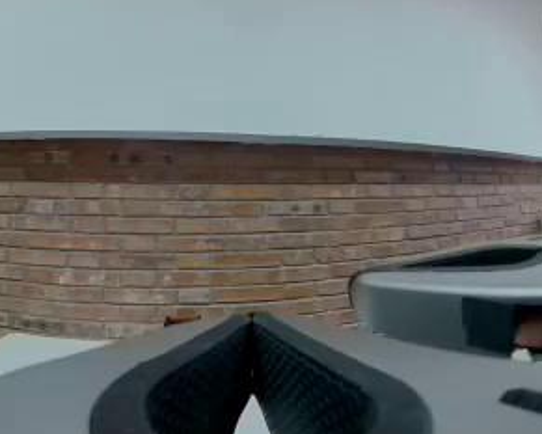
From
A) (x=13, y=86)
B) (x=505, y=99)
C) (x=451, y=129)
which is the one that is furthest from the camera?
(x=505, y=99)

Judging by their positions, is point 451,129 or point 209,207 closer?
point 209,207

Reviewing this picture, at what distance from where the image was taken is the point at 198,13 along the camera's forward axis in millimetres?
786

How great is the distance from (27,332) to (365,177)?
54.04 inches

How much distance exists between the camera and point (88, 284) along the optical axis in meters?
0.81

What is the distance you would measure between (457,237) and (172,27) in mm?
1462

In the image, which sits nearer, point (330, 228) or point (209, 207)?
point (209, 207)

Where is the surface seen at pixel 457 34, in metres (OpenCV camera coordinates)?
(0.960, -0.885, 1.100)

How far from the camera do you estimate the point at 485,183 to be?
127.2 cm

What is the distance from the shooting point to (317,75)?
34.94 inches

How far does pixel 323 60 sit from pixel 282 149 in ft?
1.17

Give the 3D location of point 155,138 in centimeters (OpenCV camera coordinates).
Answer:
(-36.5, -24.4, 81.6)

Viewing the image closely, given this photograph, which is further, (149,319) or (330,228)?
(330,228)

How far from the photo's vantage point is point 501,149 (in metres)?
1.14

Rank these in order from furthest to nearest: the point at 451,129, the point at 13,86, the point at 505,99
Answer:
1. the point at 505,99
2. the point at 451,129
3. the point at 13,86

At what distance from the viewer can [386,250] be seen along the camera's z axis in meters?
1.09

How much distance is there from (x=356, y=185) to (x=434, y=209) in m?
0.42

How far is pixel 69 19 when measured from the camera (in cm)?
67.5

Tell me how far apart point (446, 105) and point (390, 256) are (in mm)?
685

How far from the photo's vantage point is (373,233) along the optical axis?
3.534 feet

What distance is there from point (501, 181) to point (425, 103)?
30.09 inches

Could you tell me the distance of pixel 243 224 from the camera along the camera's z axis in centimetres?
95.3

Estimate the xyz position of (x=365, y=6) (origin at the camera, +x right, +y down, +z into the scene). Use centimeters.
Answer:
(41.5, -86.7, 95.6)
